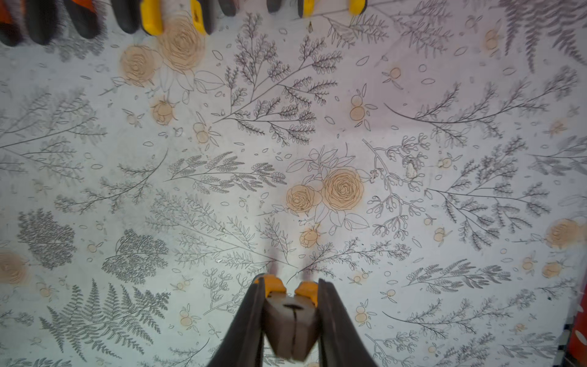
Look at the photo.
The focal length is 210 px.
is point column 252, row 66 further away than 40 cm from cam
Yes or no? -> no
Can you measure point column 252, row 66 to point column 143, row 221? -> approx. 17.5 cm
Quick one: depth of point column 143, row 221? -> approx. 20.6 cm
